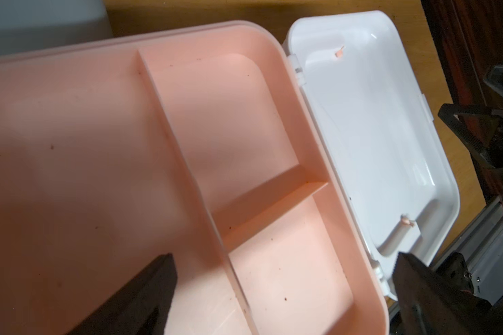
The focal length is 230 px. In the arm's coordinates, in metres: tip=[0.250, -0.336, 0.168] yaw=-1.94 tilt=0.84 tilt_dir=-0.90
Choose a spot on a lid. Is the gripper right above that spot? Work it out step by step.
Lid: at (366, 103)
Where the gripper would land: (240, 244)
Error right in the picture ≈ 0.128 m
Error up in the picture ≈ 0.110 m
Picture right, in the arm's axes = (cos(yaw), sin(yaw)) = (cos(-1.94), sin(-1.94)) = (-0.361, -0.933)
Picture up, in the arm's axes = (-sin(yaw), cos(yaw)) = (0.933, -0.361)
Move = error right × picture right + error up × picture up = 0.128 × (-0.361, -0.933) + 0.110 × (0.933, -0.361) = (0.056, -0.159) m
New position = tip + move = (0.250, -0.336) + (0.056, -0.159) = (0.306, -0.495) m
Length of the move = √(0.056² + (-0.159)²) = 0.169 m
Lined up (within 0.02 m)? 0.169 ≥ 0.02, so no
